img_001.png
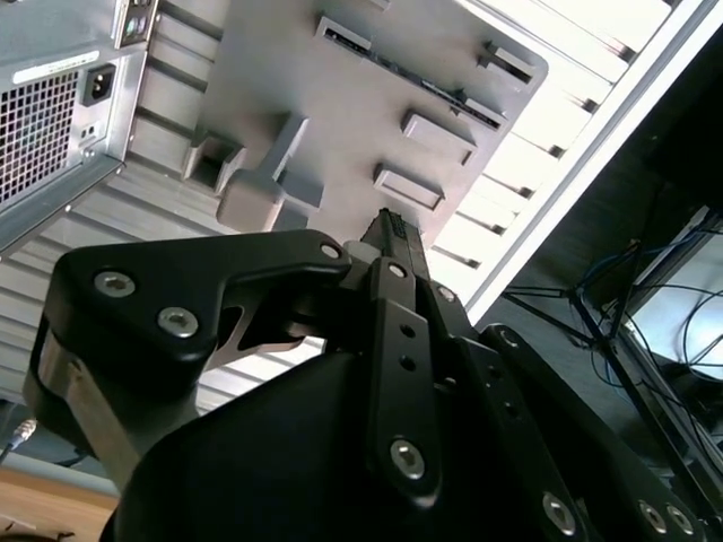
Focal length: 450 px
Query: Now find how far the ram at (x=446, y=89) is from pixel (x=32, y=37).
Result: 24.8 centimeters.
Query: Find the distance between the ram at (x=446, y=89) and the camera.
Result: 32.7 centimeters.
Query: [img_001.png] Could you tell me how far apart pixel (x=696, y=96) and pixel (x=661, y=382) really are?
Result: 72.9 centimeters.
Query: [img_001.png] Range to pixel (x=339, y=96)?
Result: 33.2 centimeters.
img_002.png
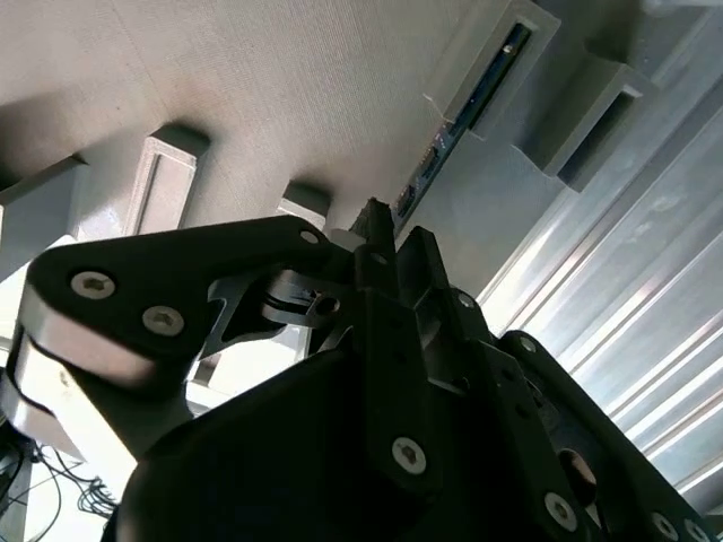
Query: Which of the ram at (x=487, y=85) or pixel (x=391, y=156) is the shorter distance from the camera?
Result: The ram at (x=487, y=85).
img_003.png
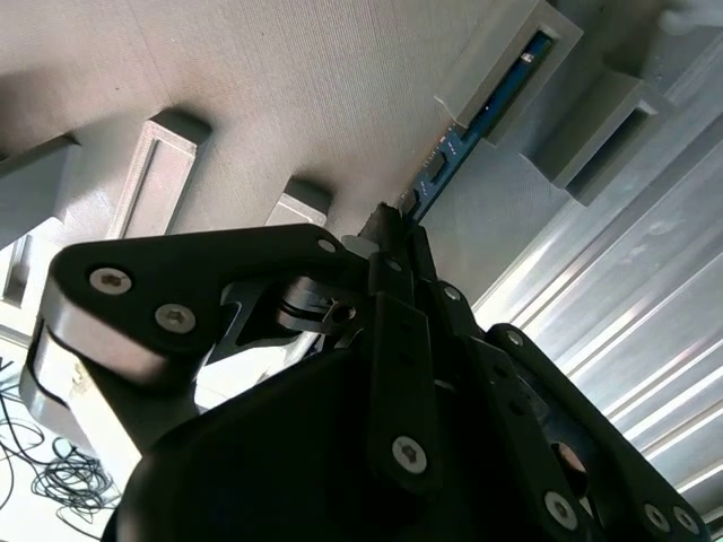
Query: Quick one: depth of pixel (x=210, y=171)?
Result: 15.9 centimeters.
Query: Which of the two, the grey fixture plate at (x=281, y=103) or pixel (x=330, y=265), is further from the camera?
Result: The grey fixture plate at (x=281, y=103).
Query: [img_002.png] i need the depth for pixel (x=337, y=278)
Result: 11.7 centimeters.
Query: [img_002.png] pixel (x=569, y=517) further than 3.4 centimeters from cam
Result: Yes.
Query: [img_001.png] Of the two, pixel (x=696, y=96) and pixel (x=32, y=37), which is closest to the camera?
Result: Pixel (x=32, y=37).
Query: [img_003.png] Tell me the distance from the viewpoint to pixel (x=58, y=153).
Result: 14.9 centimeters.
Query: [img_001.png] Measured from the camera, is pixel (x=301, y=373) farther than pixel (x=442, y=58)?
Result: No.
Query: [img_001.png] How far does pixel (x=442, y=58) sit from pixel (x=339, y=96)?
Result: 7.8 centimeters.
